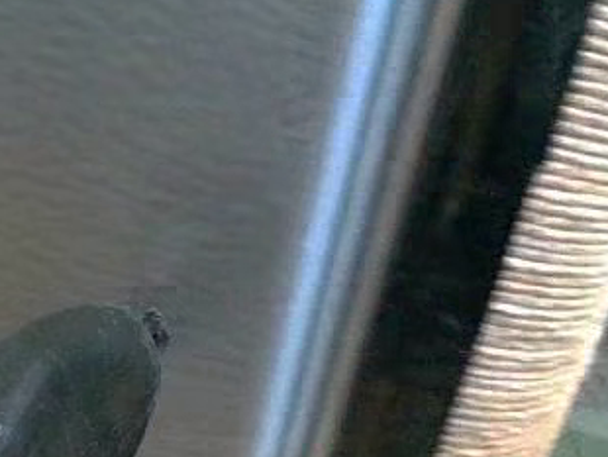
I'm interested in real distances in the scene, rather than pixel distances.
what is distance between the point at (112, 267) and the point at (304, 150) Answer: 1.2 inches
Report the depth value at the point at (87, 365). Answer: 3.1 inches
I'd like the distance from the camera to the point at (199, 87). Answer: 3.9 inches
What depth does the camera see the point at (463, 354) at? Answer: 4.2 inches
